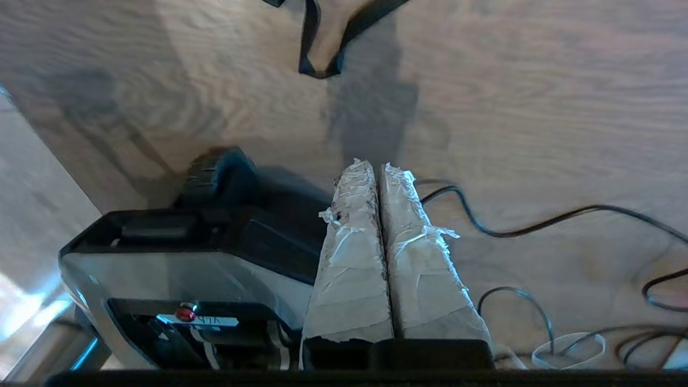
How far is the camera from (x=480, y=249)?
0.655 metres

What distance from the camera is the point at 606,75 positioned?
0.436 m

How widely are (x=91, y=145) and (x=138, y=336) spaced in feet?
1.185

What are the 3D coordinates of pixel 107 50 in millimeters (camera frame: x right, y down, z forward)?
(-359, -220, 517)

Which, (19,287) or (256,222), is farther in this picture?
(19,287)

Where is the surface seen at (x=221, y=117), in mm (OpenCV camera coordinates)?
(-203, -129, 562)

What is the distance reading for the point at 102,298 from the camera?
47.3 cm

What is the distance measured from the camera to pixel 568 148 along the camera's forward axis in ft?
1.659

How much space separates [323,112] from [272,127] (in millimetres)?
90

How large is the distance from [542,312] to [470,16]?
24.77 inches

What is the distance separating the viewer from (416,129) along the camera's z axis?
523 mm

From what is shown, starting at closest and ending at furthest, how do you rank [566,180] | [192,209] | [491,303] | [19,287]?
[192,209] → [566,180] → [491,303] → [19,287]

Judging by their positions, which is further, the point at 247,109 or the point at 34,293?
the point at 34,293

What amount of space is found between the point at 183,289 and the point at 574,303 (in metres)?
0.736

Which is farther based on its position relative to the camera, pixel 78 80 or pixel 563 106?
pixel 78 80

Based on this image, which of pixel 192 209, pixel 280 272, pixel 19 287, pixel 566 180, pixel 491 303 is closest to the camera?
pixel 280 272

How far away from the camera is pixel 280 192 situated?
641mm

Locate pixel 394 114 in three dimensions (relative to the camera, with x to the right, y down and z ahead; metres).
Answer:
(0.071, -0.122, 0.514)

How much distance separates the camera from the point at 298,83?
50.4cm

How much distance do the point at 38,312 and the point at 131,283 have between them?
1080 mm

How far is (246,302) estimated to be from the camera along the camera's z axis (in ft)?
1.404

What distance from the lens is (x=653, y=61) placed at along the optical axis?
0.419 metres

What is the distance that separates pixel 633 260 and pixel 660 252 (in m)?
0.039
